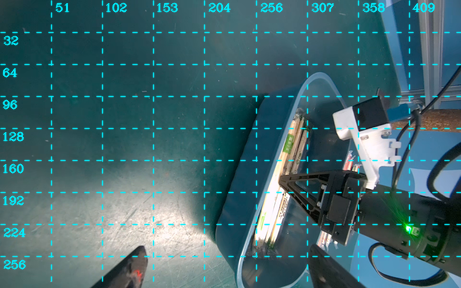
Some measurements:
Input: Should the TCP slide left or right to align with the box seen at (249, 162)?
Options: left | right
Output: right
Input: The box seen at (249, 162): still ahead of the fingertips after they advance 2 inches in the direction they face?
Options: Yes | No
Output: Yes
